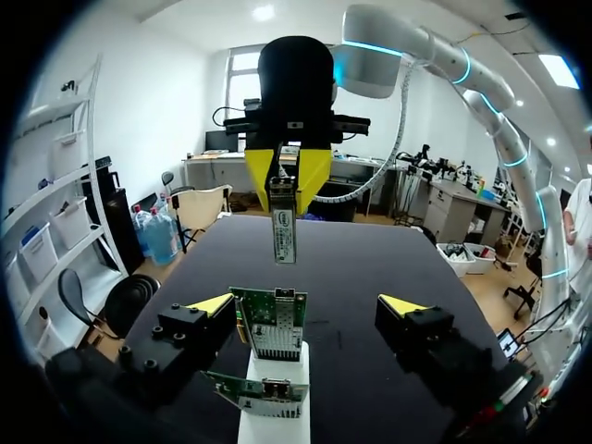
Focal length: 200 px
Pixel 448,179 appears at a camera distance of 2.127 meters.
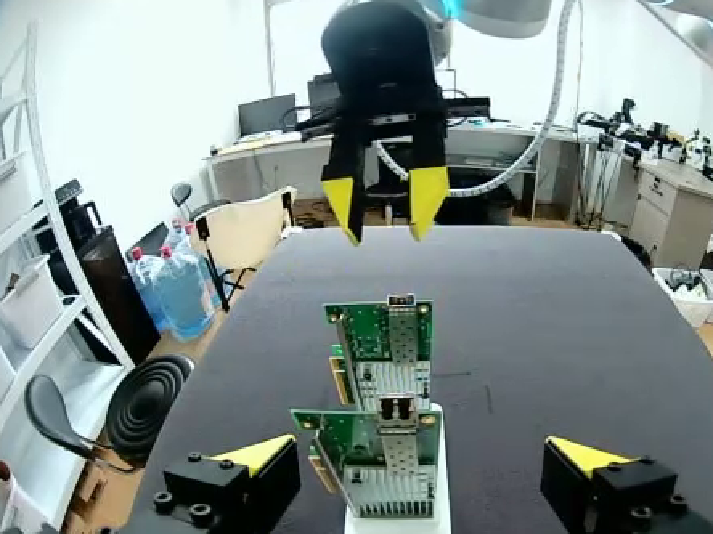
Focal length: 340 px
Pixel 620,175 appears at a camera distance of 1.763 meters.
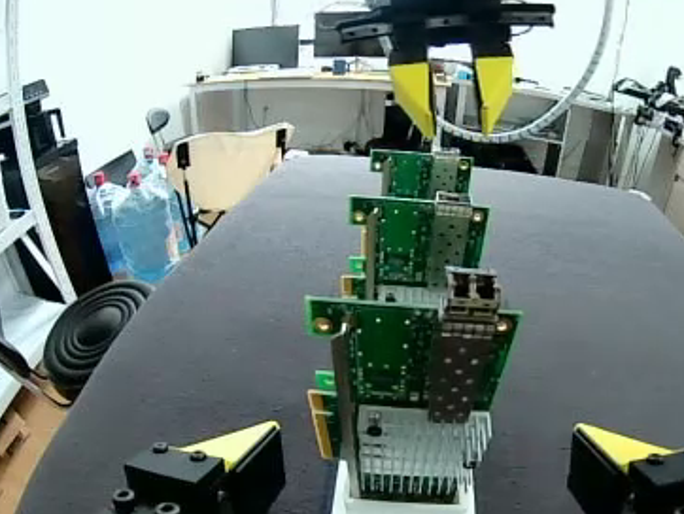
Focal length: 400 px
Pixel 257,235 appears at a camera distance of 0.471 meters.
